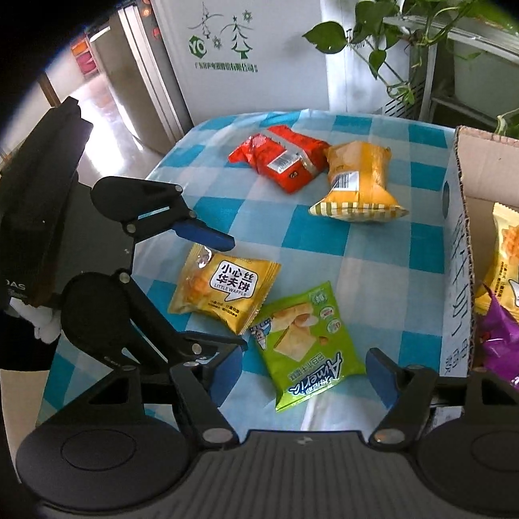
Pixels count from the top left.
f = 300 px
To get to the green cracker packet located at (301, 335), which way along the depth axis does the red packet located at (292, 159) move, closer to the camera or farther from it?
Answer:
Closer
How far should the orange-yellow packet located at (223, 287) move left/right, up/down and forward/back, in the camera's frame, to reach where the red packet located at (292, 159) is? Measure in centimetres.
Answer:
5.1 centimetres to the right, 13.1 centimetres up, 7.1 centimetres forward
Take the red packet located at (292, 159) as the reference point: in the frame, is the green cracker packet located at (301, 335) up or down from it?
Answer:
Down
Please say whether the green cracker packet located at (301, 335) appears left or right of the orange-yellow packet located at (223, 287) in the photo.
Answer:
Right
